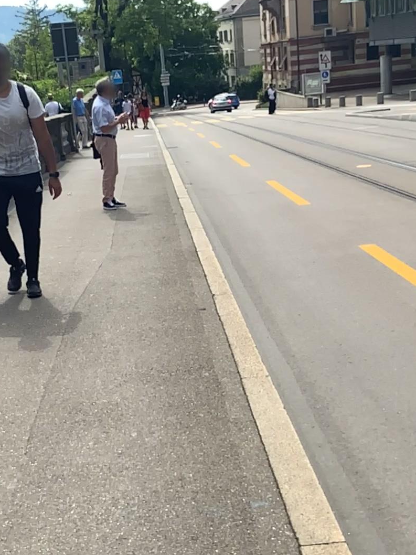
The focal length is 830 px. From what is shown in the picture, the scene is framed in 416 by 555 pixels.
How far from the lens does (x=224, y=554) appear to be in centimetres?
274

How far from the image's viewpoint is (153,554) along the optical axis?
276 centimetres

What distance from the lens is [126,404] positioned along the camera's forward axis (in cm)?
418

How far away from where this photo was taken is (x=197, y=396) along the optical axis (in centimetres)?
423

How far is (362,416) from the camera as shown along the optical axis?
4.11 metres

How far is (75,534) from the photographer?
2905 mm

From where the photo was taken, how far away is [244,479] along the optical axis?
3.29 meters

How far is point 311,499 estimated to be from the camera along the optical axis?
3.09 metres

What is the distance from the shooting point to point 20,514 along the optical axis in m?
3.06
